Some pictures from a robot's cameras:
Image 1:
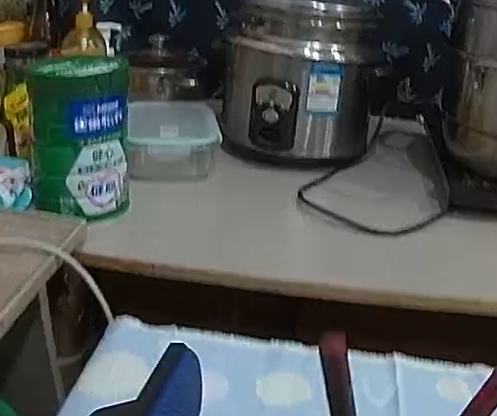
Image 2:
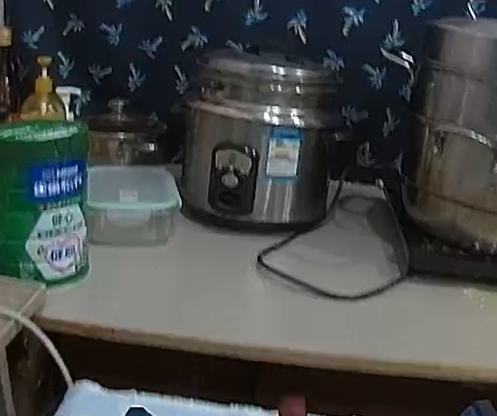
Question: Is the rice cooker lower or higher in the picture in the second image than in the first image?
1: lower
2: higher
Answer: 1

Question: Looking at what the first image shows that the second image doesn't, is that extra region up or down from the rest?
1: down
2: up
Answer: 1

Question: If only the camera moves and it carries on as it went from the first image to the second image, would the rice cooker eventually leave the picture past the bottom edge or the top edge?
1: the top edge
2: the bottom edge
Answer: 2

